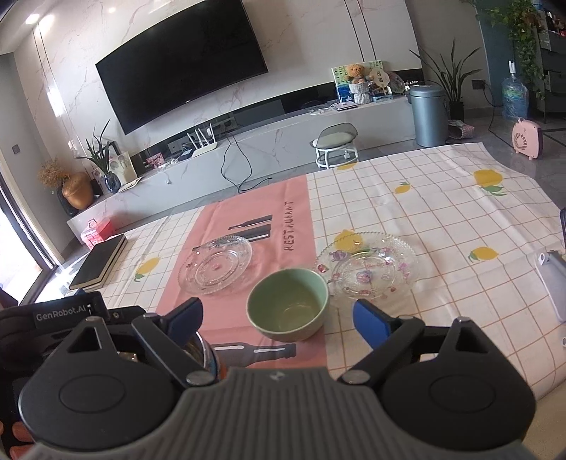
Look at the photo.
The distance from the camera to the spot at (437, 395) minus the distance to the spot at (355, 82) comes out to -1.49 meters.
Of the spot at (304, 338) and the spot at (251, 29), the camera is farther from the spot at (251, 29).
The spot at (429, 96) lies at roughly 1.24 meters from the camera.
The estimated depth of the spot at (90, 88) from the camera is 1.51 meters.
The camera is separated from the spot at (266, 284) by 0.33 meters.
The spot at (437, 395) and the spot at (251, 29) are 1.89 meters apart.
